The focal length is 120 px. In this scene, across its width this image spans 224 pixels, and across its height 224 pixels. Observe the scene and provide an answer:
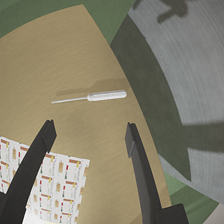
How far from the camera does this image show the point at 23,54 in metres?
0.175

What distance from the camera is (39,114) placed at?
0.615 ft

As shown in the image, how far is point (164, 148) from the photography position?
57.4cm

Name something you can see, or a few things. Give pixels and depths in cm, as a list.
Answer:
- screwdriver [99, 96]: 20.6 cm

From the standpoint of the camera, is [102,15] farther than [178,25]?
Yes

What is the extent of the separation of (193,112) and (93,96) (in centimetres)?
31.9

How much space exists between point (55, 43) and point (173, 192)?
1.731 metres

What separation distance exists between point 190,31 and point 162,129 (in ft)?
1.414

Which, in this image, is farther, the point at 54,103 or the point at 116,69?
the point at 116,69

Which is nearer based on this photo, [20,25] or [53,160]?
[53,160]

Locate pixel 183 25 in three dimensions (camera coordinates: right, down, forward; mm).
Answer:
(185, -215, 208)

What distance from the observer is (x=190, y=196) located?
125.9 centimetres

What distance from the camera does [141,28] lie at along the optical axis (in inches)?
13.15

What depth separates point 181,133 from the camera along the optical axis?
1.362 ft

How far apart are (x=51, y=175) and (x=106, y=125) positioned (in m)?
0.150

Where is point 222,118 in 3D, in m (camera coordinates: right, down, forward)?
(0.300, 0.018, 0.224)

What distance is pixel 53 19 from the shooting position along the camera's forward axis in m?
0.191

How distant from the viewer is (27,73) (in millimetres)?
179
